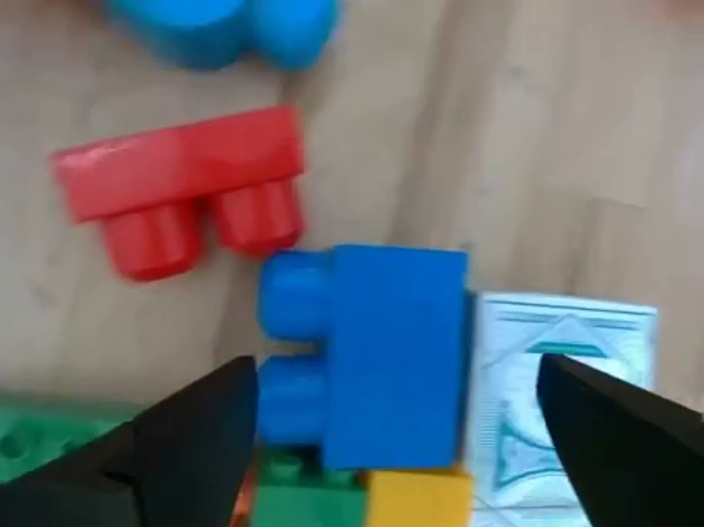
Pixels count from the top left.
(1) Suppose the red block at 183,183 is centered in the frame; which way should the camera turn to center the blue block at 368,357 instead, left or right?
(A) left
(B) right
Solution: B
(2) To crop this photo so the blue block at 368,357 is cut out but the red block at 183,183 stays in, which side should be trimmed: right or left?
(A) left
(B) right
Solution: B
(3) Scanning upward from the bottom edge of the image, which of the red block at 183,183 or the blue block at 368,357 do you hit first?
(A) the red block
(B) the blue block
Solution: B
